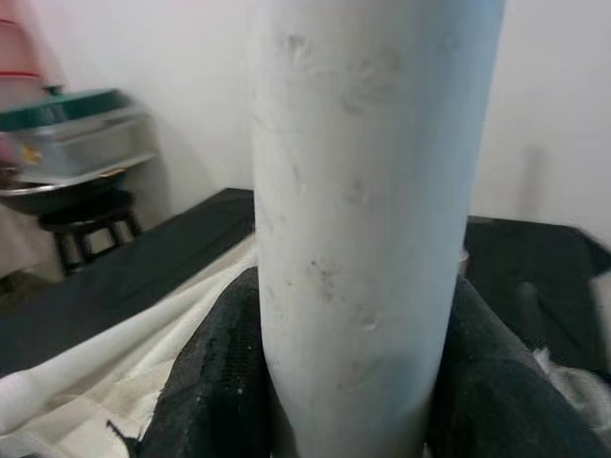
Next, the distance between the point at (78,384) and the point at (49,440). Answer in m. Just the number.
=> 0.059
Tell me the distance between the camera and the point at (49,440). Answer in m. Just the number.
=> 0.384
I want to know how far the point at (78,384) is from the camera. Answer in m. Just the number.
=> 0.431
